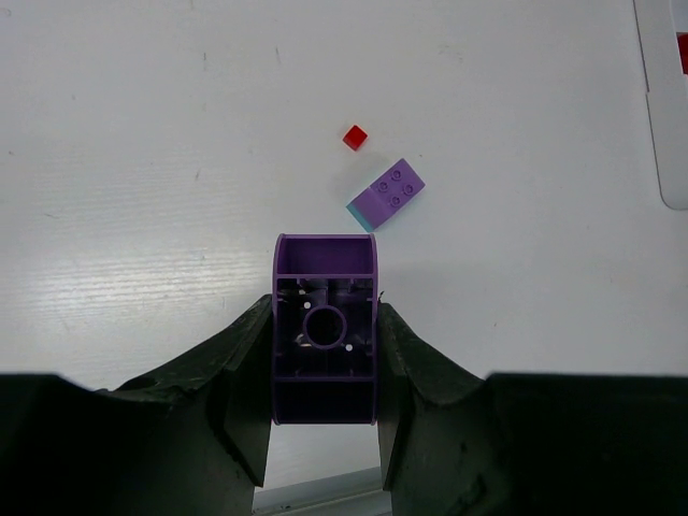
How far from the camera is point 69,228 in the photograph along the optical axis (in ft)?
1.09

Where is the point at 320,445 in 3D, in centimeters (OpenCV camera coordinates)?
(-2.0, 15.9, 36.4)

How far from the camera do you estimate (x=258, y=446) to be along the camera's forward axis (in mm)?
114

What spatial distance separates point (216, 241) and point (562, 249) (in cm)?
34.1

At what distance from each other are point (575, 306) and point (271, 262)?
1.019 feet

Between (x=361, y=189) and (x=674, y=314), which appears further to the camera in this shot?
(x=674, y=314)

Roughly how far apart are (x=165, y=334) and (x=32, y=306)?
10.0cm

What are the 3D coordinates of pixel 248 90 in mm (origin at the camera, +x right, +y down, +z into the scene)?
(-84, -151, 372)

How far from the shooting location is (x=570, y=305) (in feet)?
1.41

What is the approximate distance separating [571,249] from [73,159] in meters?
0.47

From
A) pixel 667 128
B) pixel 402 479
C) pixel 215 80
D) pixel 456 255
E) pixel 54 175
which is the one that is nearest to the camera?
pixel 402 479

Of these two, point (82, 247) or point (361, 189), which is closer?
point (82, 247)

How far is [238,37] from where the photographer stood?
373 millimetres

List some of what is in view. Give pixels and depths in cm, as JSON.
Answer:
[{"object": "purple brick", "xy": [325, 323], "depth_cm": 13.7}, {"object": "tiny red brick", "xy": [355, 137], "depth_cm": 38.2}]

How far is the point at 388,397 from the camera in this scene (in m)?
0.10

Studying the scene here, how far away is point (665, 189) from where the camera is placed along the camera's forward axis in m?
0.46

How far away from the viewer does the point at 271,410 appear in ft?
0.43

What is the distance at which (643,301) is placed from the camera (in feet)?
1.47
